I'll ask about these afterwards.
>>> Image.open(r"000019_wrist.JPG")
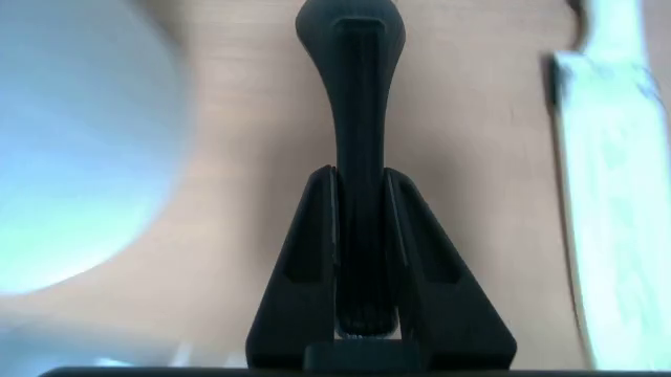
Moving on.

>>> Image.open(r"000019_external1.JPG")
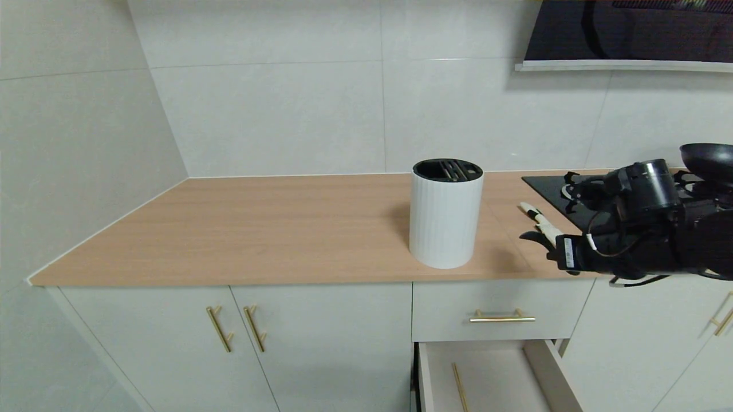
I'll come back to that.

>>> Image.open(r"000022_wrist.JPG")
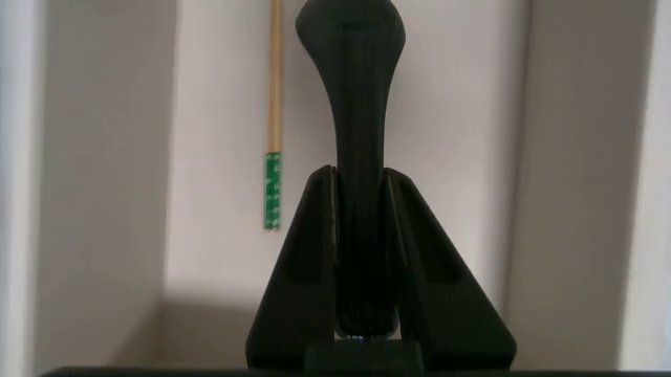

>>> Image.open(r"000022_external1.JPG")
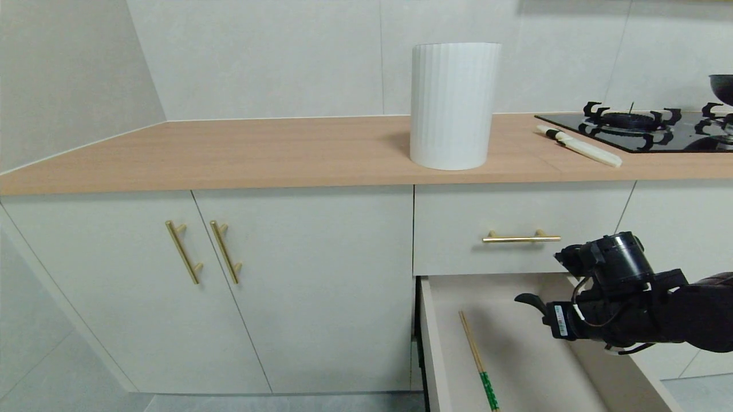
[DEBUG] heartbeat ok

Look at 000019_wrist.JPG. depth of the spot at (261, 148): 0.23 m.
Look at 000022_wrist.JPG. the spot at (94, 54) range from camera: 0.24 m.
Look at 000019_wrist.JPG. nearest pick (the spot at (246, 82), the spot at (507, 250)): The spot at (507, 250).
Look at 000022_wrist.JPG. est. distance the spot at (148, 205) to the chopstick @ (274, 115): 0.15 m.
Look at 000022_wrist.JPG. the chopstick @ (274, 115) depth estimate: 0.34 m.
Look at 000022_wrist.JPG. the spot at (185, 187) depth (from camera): 0.35 m.
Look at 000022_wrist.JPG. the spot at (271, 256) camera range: 0.35 m.
